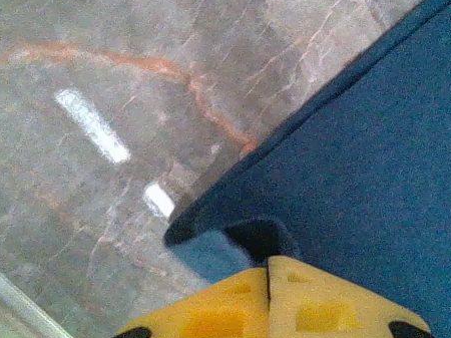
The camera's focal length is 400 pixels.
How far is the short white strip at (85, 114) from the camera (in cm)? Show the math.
Physical span ≈ 3.6 cm
Endpoints: (64, 90), (124, 160)
Apparent span = √((124 − 64)² + (160 − 90)²) = 92 px
Distance from the camera = focal length × physical span ÷ apparent span = 400 × 3.6 ÷ 92 = 15.7 cm
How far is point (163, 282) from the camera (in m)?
0.178
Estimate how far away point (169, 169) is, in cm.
16.4
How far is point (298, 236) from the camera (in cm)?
17.6
